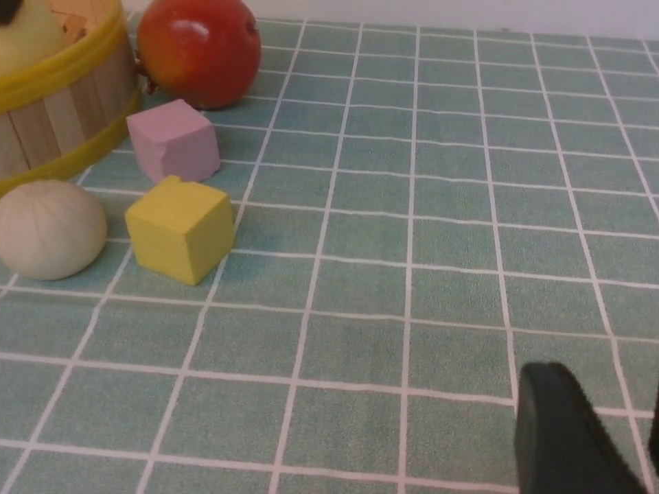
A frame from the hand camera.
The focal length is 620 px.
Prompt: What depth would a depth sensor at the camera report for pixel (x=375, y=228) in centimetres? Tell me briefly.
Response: 34.5 cm, roughly.

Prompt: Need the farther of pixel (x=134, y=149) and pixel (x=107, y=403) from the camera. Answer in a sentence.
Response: Pixel (x=134, y=149) lies farther out.

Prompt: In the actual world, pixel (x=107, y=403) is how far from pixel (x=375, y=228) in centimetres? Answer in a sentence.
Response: I'd say 16.1 cm.

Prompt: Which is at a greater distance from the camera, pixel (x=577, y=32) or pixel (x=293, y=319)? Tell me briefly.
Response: Looks like pixel (x=577, y=32).

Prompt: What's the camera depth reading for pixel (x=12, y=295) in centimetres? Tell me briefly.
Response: Roughly 30.7 cm from the viewpoint.

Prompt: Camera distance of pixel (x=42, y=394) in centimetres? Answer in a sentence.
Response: It's 26.5 cm away.

